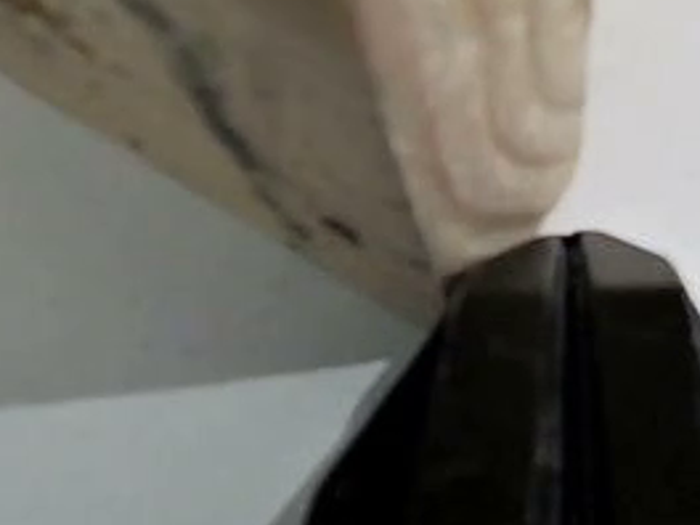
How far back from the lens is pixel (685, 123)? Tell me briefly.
Roughly 9.8 centimetres from the viewpoint.

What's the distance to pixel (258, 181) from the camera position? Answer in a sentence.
I'd say 9.5 centimetres.

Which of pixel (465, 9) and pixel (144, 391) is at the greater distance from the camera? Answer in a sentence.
That's pixel (144, 391).

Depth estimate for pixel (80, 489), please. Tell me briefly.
Depth: 8.9 centimetres.

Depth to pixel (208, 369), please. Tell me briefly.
9.3 centimetres from the camera.

